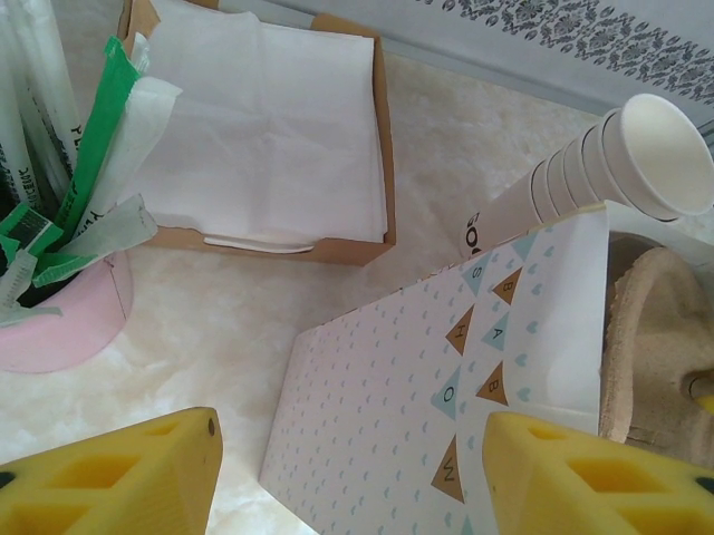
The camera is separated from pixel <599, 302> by 4.4 in.
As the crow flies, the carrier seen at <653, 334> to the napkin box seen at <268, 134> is 11.1 in.
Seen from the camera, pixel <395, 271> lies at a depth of 15.9 in.
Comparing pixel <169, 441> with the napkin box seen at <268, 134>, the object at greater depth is the napkin box seen at <268, 134>.
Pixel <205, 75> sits 13.2 in from the camera.
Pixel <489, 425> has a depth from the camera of 3.6 in.
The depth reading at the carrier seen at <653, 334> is 6.2 in.
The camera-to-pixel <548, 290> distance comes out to 4.6 in.
